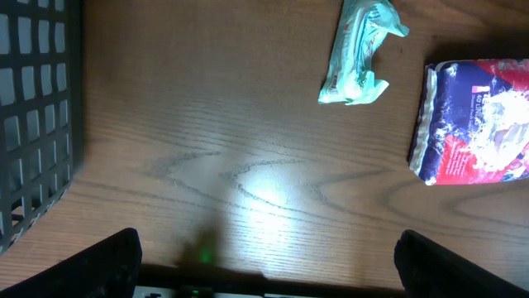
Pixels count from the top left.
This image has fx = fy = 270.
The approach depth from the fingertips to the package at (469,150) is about 187mm.
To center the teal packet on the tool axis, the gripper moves 95mm right and 71mm up.
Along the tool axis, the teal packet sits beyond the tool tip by 203mm.
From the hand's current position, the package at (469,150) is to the right.
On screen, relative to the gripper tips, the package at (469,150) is higher.
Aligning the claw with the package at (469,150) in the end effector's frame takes 218mm right and 54mm down.
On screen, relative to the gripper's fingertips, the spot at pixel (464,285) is lower.
